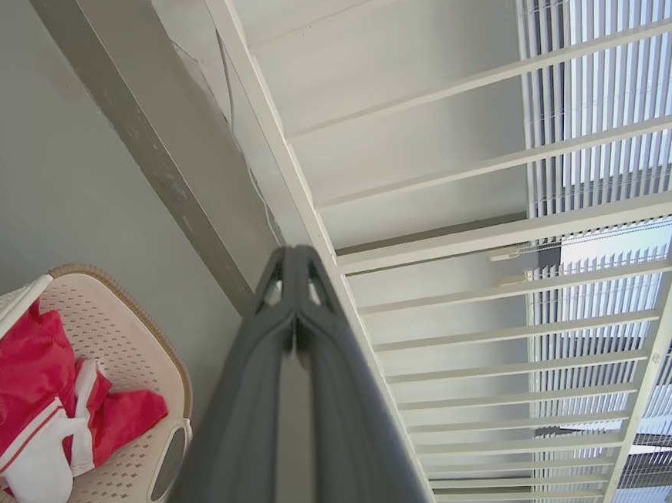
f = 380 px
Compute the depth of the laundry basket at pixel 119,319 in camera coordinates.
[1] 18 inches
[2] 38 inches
[1] 18 inches
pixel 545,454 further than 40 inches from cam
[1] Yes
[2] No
[1] Yes
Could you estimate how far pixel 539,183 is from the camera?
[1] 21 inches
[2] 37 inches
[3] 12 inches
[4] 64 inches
[2] 37 inches
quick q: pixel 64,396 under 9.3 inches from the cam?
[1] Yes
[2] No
[2] No
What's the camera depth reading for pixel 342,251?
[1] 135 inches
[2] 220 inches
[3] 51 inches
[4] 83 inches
[3] 51 inches
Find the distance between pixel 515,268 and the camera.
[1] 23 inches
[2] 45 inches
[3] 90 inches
[2] 45 inches
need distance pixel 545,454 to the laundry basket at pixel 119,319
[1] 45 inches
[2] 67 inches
[2] 67 inches
